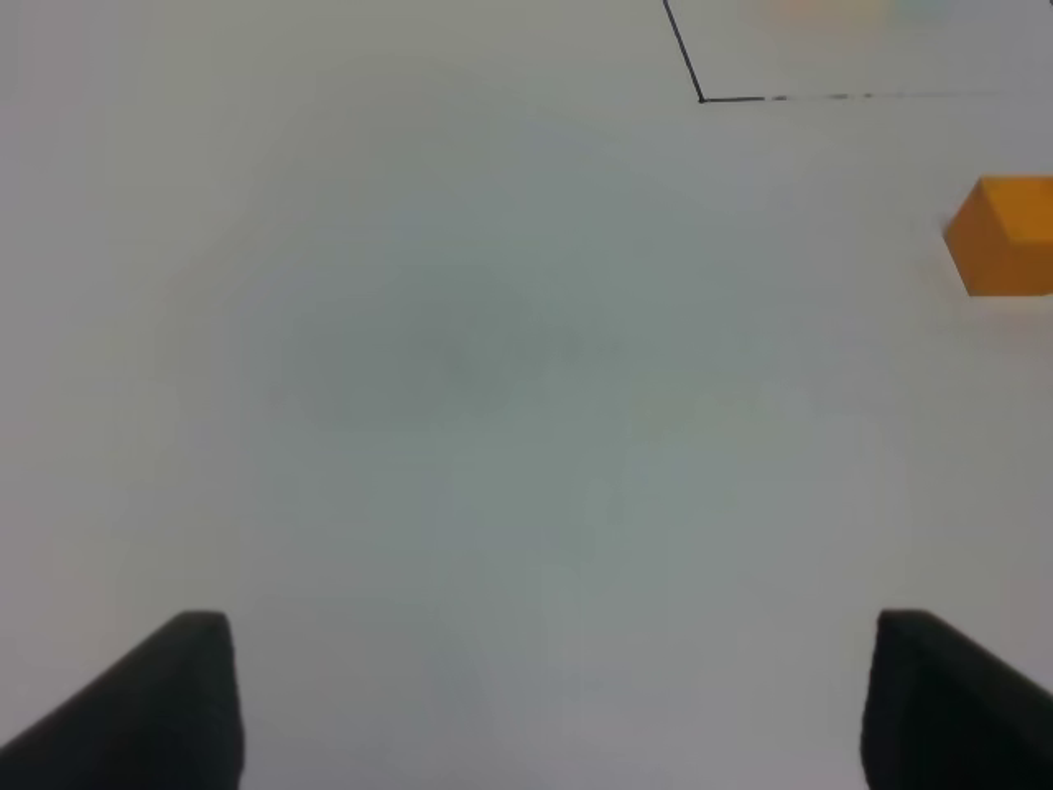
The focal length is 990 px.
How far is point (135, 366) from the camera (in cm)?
38.5
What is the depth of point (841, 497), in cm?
37.7
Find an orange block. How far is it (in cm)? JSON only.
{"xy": [999, 237], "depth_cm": 43.8}
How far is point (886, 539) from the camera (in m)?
0.37
